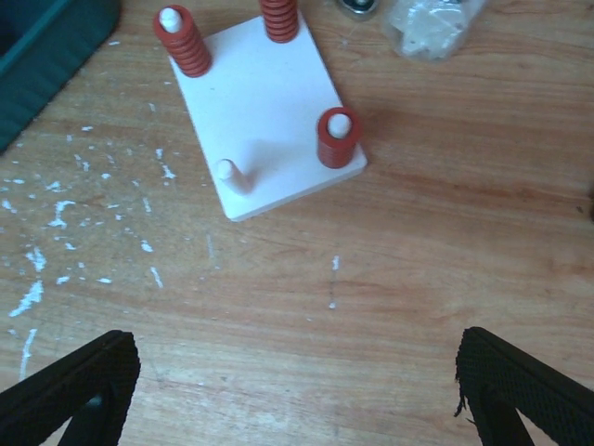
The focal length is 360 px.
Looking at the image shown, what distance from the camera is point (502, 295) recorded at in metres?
0.280

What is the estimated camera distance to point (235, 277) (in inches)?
11.61

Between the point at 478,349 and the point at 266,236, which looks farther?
the point at 266,236

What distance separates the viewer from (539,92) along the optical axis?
11.85 inches

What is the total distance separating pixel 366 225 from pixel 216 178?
0.417 feet

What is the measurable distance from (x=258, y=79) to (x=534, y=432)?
347mm

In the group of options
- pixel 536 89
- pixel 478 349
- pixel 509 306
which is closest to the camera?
pixel 478 349

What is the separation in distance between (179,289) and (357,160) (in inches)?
7.02

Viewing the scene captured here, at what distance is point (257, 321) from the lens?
288 millimetres

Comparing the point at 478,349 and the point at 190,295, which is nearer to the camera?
the point at 478,349

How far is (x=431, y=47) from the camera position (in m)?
0.293

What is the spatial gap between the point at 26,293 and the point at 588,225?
1.530 feet

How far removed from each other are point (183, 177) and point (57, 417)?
0.853 feet

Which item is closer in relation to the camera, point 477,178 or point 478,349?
point 478,349

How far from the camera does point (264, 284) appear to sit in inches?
11.51

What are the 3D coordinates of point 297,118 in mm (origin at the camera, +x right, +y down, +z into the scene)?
(3, -84, 295)

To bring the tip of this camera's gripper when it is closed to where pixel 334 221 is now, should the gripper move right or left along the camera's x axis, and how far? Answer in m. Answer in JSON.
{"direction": "right", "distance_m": 0.032}

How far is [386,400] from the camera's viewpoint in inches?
10.77

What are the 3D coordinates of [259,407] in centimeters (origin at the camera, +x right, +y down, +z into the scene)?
(-2.7, 14.5, 27.9)

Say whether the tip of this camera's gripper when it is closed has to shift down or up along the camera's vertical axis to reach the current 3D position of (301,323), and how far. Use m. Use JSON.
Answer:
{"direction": "down", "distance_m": 0.048}

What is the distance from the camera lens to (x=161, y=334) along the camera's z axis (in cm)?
29.2

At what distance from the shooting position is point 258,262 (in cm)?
29.5

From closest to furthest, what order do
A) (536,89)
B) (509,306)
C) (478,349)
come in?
(478,349) < (509,306) < (536,89)

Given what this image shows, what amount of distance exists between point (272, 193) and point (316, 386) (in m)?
0.154

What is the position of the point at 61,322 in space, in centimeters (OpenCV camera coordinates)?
(-19.4, 8.5, 29.8)

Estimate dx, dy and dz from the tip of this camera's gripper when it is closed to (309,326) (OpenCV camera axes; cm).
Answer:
(1.1, 5.0, 19.0)

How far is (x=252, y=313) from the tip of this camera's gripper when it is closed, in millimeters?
201
